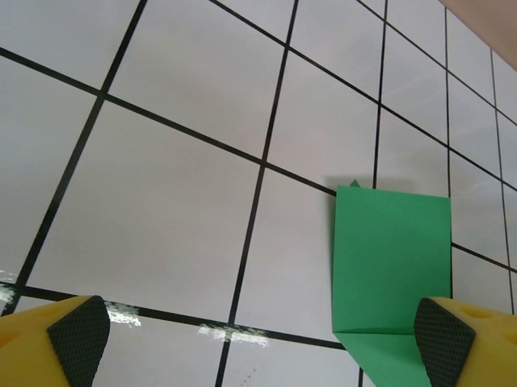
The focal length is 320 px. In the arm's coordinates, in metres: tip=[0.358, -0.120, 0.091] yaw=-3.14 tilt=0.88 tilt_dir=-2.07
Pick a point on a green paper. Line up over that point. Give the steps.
Green paper: at (392, 235)
Spot straight below the gripper: (178, 301)
Offset right in the picture: about 0.152 m
Offset up in the picture: about 0.044 m
Picture right, in the arm's axes = (cos(yaw), sin(yaw)) = (cos(-3.14), sin(-3.14)) = (-1.000, -0.002)
Picture up, in the arm's axes = (-sin(yaw), cos(yaw)) = (0.002, -1.000)
Move = offset right * picture right + offset up * picture up = 0.152 * (-1.000, -0.002) + 0.044 * (0.002, -1.000) = (-0.152, -0.044) m
New position = tip + move = (0.358, -0.120) + (-0.152, -0.044) = (0.206, -0.164) m
Distance to move = sqrt((-0.152)^2 + (-0.044)^2) = 0.158 m
Lined up before moving (within 0.02 m)? 0.158 >= 0.02, so no
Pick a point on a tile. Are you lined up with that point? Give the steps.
Tile: at (148, 230)
Spot straight below the gripper: (178, 301)
Offset right in the picture: about -0.019 m
Offset up in the picture: about 0.034 m
Picture right, in the arm's axes = (cos(yaw), sin(yaw)) = (cos(-3.14), sin(-3.14)) = (-1.000, -0.002)
Picture up, in the arm's axes = (-sin(yaw), cos(yaw)) = (0.002, -1.000)
Move = offset right * picture right + offset up * picture up = -0.019 * (-1.000, -0.002) + 0.034 * (0.002, -1.000) = (0.019, -0.034) m
New position = tip + move = (0.358, -0.120) + (0.019, -0.034) = (0.377, -0.154) m
Distance to move = sqrt(0.019^2 + (-0.034)^2) = 0.039 m
Lined up (within 0.02 m)? 0.039 >= 0.02, so no
